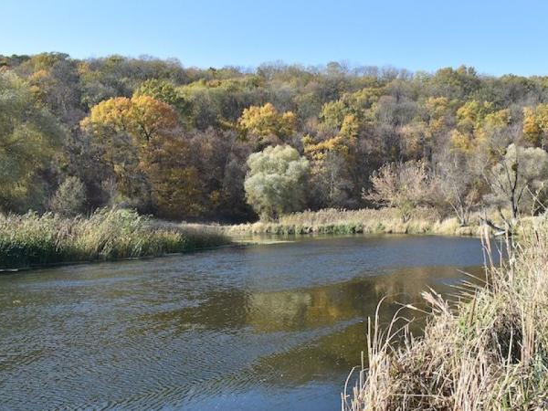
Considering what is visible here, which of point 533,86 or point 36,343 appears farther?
point 533,86

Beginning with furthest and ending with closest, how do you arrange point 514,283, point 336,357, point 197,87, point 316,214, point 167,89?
point 197,87 > point 167,89 > point 316,214 > point 336,357 > point 514,283

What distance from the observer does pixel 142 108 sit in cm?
4374

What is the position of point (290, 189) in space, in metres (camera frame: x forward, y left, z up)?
(41.21, -1.26, 1.18)

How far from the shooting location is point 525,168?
3929 centimetres

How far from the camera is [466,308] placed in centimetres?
523

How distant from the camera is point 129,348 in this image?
767 cm

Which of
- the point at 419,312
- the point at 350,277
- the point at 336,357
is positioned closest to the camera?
the point at 336,357

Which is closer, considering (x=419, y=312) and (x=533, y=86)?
(x=419, y=312)

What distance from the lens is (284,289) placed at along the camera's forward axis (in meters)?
12.2

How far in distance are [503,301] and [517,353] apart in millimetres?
485

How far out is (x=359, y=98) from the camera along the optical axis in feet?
220

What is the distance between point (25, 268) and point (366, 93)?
57831 mm

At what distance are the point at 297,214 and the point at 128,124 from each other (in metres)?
16.0

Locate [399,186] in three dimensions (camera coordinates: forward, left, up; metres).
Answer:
(37.81, -8.61, 1.29)

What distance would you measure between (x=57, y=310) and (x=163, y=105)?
36.3 meters

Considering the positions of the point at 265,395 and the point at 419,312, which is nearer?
the point at 265,395

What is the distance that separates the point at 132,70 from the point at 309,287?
209ft

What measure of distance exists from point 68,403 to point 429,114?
60025 mm

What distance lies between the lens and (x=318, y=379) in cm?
614

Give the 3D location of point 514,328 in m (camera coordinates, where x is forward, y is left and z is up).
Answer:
(4.87, -2.15, -1.10)

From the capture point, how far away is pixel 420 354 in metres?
4.44

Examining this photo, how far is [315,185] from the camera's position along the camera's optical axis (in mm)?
46037
